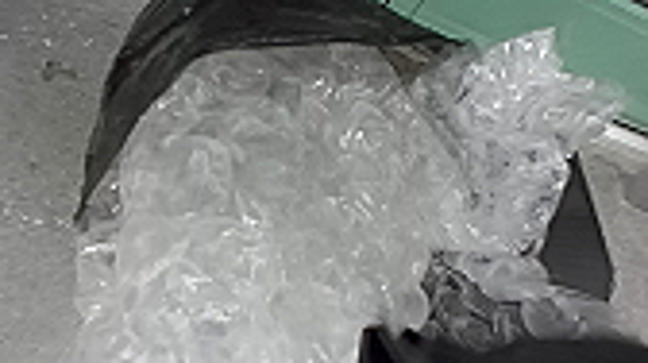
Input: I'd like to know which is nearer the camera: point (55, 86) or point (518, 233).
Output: Pretty sure it's point (518, 233).
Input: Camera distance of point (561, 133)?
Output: About 0.182 m.
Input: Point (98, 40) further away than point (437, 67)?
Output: yes
